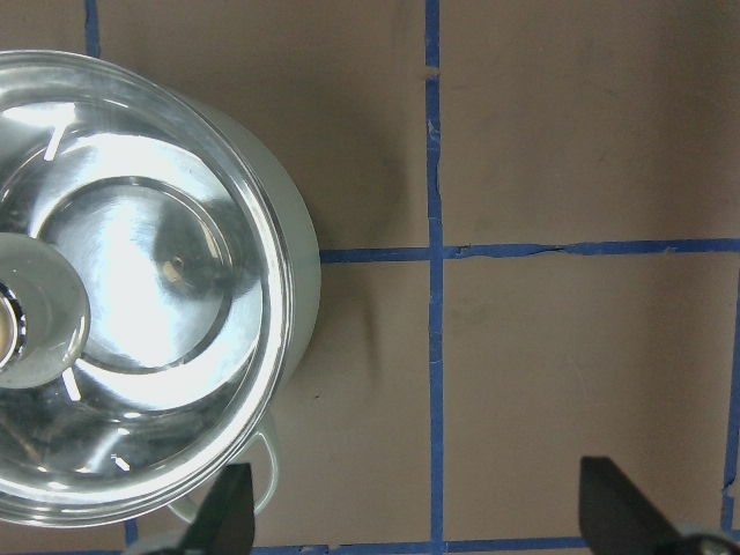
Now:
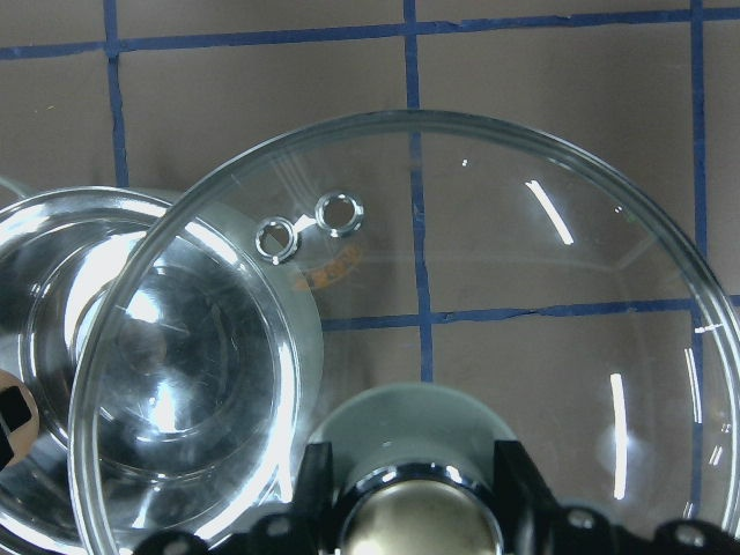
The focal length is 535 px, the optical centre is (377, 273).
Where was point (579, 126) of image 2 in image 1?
[623, 35]
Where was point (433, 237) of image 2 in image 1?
[449, 159]
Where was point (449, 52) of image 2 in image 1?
out of view
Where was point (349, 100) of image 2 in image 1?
out of view
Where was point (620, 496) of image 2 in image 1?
hidden
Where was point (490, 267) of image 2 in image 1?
[513, 196]
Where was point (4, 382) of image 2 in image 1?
moved
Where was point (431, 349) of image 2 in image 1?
[442, 287]
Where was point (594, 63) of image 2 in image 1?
out of view
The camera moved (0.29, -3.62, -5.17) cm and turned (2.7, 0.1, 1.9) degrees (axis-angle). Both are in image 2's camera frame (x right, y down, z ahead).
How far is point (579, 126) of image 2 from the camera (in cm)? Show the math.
In image 1: (623, 35)
Lens distortion: small
With the camera's turn undone = (623, 35) rotated by (-2.7, -0.1, -1.9) degrees = (610, 57)
Shift in y = 57 - 126 = -69 px
Pixels from centre = 57 - 273 = -216 px
Depth = (focal length × move down - pixels from centre × move ahead) / shift = (535 × (-3.62) - (-216) × (-5.17)) / (-69) = (-1936.7 - 1116.72) / (-69) = -3053.42 / (-69) = 44.3 cm
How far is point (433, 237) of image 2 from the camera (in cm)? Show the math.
In image 1: (449, 159)
Lens distortion: small
With the camera's turn undone = (449, 159) rotated by (-2.7, -0.1, -1.9) degrees = (444, 183)
Shift in y = 183 - 237 = -54 px
Pixels from centre = 183 - 273 = -90 px
Depth = (focal length × move down - pixels from centre × move ahead) / shift = (535 × (-3.62) - (-90) × (-5.17)) / (-54) = (-1936.7 - 465.3) / (-54) = -2402 / (-54) = 44.5 cm
